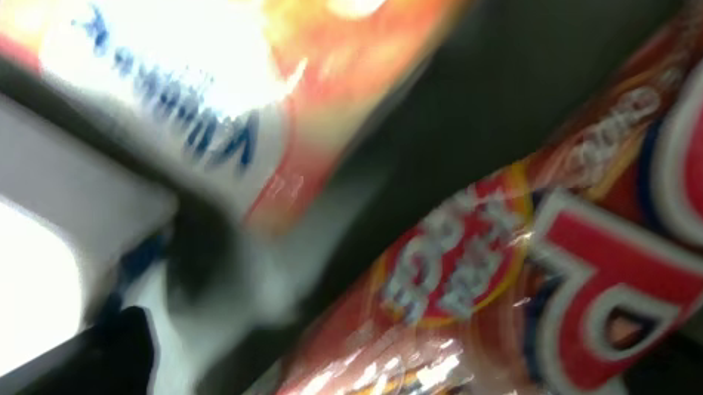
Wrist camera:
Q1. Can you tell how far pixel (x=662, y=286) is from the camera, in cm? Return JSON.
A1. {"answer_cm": 6.7}

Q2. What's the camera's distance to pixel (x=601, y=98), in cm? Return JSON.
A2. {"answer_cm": 7.0}

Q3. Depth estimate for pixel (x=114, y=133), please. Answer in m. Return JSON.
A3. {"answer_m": 0.095}

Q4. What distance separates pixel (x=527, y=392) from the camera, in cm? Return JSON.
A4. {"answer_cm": 8.0}

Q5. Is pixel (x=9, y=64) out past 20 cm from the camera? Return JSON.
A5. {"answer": false}

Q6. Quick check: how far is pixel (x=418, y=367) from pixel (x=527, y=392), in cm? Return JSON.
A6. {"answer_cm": 1.9}

